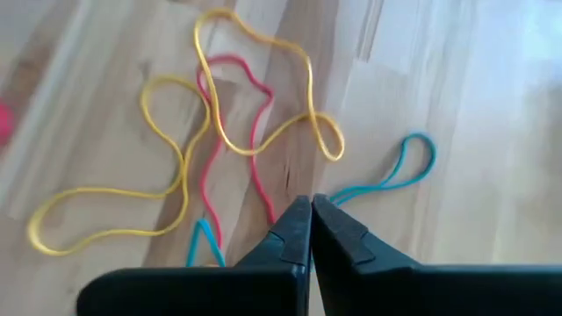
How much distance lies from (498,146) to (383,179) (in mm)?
98

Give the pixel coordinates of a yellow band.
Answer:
[262, 88]

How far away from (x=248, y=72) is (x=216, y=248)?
0.11m

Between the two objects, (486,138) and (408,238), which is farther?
(486,138)

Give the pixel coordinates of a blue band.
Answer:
(408, 162)

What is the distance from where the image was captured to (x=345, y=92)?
0.20 meters

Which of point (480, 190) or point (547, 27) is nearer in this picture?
point (480, 190)

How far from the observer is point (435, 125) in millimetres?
204

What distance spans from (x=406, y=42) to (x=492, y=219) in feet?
0.47

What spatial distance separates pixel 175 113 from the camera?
17.3cm

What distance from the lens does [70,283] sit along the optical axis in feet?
0.50

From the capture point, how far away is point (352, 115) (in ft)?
0.64

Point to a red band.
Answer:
(237, 132)

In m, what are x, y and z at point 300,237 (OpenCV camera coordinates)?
(0.003, 0.019, 0.070)

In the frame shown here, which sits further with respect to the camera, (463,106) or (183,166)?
(463,106)

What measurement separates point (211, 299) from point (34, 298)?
17.6 centimetres

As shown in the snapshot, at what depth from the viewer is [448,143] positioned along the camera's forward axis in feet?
0.67

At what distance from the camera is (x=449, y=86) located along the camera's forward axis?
0.21 metres

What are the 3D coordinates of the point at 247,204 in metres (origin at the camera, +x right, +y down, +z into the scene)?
(-0.024, 0.028, 0.174)

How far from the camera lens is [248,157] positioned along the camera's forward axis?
0.583ft
